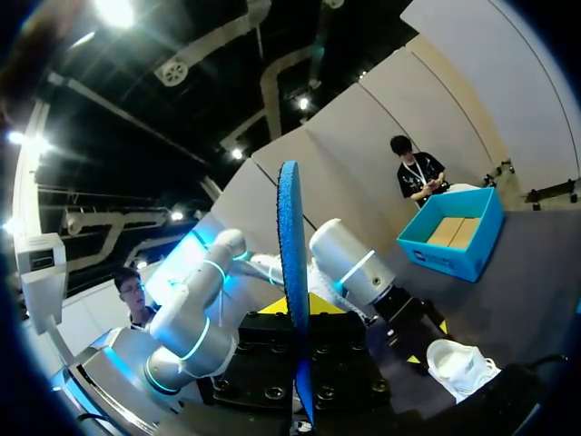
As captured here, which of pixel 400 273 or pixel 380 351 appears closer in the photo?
pixel 380 351

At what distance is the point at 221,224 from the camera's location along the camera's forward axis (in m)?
1.973

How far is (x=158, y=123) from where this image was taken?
284.7 cm

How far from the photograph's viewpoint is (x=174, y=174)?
4.454 m

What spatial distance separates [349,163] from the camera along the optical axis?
1.887 m

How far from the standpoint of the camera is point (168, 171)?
417.2cm

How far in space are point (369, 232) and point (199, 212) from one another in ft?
18.875

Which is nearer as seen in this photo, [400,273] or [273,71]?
[400,273]

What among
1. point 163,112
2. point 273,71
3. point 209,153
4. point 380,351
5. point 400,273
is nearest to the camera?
point 380,351

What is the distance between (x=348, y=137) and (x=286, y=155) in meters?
0.684

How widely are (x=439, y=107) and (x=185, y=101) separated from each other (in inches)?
177.20

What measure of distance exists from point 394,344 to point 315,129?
199.4 cm

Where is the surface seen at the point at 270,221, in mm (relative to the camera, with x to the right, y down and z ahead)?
(-301, -21, 1776)

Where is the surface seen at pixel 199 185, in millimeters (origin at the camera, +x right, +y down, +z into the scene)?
(-3424, -1242, 5570)

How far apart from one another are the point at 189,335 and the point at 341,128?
2.050 meters

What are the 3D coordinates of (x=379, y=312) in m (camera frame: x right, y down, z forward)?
(0.153, 0.178, 0.335)

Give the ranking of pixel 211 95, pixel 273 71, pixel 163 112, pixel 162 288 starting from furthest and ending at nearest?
pixel 273 71, pixel 211 95, pixel 163 112, pixel 162 288

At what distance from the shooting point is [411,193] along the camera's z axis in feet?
5.388

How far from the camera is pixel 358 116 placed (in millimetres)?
1736

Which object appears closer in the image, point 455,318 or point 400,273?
point 455,318

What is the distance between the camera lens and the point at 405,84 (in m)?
1.430

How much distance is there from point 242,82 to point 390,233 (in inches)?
174.45

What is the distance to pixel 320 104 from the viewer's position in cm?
496.3
